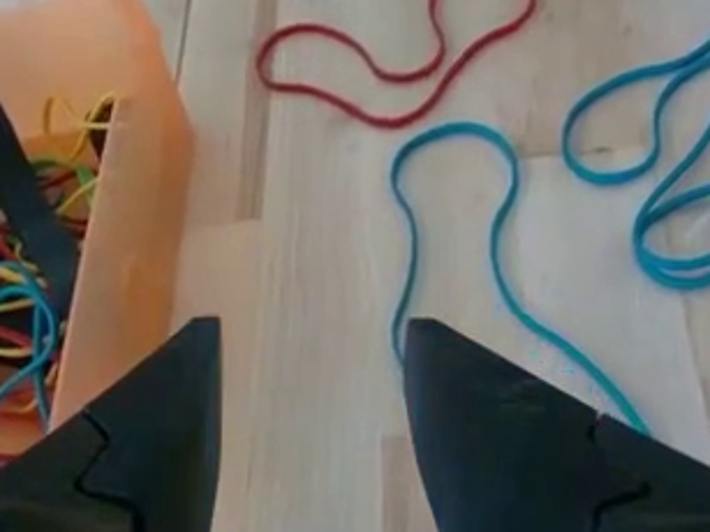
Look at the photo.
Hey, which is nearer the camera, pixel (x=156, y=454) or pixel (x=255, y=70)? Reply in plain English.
That's pixel (x=156, y=454).
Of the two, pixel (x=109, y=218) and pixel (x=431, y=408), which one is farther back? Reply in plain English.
Pixel (x=109, y=218), by depth.
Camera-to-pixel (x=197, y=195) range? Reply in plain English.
Somewhere near 28.7 cm.
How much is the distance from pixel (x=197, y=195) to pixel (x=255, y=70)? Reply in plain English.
roughly 6.3 cm
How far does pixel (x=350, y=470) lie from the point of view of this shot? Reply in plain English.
Roughly 22.8 cm from the viewpoint.
